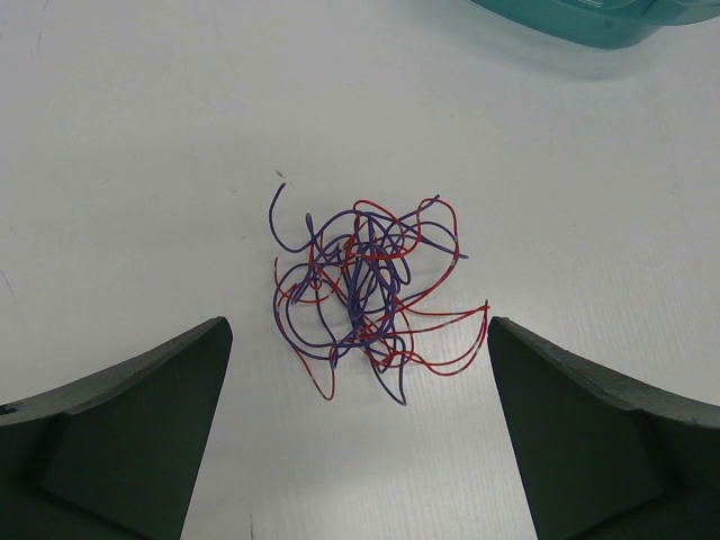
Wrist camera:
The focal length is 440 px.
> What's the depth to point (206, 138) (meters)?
0.304
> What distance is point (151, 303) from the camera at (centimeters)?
28.0
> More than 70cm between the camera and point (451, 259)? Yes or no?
no
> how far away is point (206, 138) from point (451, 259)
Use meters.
0.189
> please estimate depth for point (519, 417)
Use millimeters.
122
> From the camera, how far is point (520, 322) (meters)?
0.301
